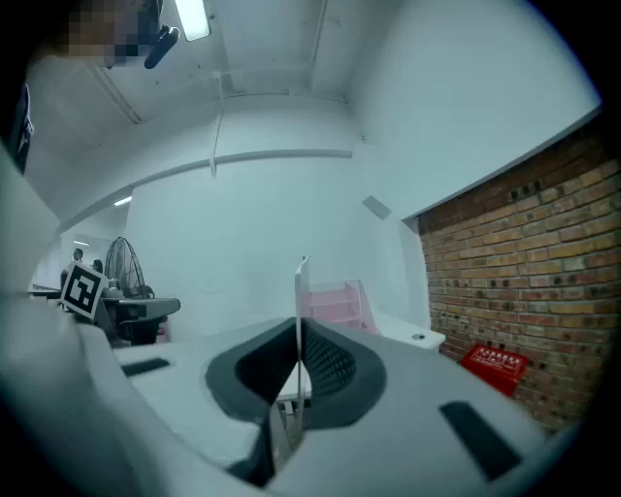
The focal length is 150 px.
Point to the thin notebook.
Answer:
[302,282]

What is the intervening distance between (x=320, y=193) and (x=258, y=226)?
53.7 cm

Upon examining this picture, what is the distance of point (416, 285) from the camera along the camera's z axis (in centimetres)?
90.7

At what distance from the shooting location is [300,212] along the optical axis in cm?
106.5

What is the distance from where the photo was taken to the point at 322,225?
1.067 m

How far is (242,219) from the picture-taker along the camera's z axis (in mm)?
1011

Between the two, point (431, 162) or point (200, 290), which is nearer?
point (431, 162)

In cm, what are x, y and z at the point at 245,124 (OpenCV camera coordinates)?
(-56.9, -115.3, 106.1)

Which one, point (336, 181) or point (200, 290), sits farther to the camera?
point (336, 181)

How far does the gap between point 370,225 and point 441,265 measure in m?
0.595

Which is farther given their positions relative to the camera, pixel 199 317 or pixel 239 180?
pixel 239 180

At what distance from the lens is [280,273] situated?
988mm

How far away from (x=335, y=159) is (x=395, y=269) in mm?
1050

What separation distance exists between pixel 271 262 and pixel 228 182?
2.425 ft

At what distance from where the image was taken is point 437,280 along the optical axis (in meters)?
0.816

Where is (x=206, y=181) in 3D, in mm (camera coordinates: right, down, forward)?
(-834, -566, 1020)

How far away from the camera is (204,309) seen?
897 millimetres

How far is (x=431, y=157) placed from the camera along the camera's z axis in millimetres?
606
